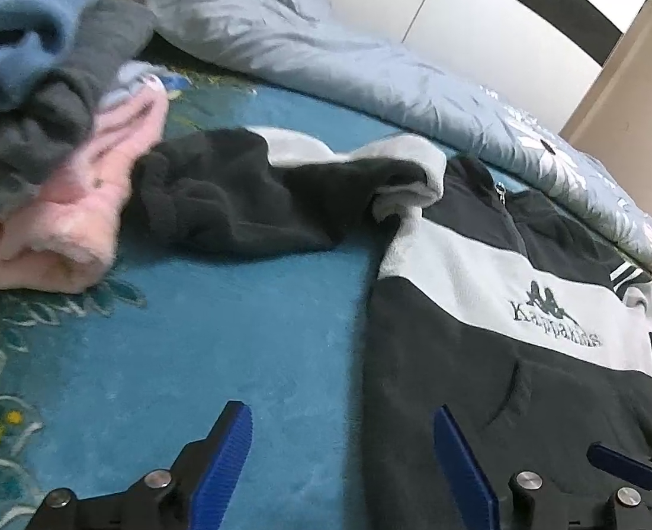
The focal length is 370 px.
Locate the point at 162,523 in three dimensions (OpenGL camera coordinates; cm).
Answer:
(-3.5, -5.2, -5.6)

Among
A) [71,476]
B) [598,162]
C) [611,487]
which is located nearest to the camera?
[71,476]

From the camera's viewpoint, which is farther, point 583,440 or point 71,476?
point 583,440

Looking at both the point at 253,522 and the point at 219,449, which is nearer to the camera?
the point at 219,449

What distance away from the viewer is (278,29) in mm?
498

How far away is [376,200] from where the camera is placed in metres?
0.30

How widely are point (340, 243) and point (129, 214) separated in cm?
15.5

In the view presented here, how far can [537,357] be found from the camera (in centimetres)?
24.7

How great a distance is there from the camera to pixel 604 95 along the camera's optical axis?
2400 millimetres

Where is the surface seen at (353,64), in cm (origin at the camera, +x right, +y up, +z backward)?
(4.1, 33.2, -53.7)

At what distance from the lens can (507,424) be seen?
188 mm

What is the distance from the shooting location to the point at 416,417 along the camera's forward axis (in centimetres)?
17.5

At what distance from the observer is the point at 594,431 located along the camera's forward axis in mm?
204

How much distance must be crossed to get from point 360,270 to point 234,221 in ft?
0.32

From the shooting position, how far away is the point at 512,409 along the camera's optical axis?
0.20 metres

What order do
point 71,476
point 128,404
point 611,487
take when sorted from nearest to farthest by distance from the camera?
point 71,476 < point 128,404 < point 611,487

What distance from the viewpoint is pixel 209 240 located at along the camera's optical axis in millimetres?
215

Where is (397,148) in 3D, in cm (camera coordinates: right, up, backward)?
(5.9, 10.0, -29.8)

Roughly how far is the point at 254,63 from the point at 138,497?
54.5cm

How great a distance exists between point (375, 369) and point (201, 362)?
0.303 feet

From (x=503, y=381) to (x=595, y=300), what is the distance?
0.814 feet

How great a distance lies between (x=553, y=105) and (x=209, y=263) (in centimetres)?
206.6

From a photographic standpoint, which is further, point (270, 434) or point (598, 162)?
point (598, 162)
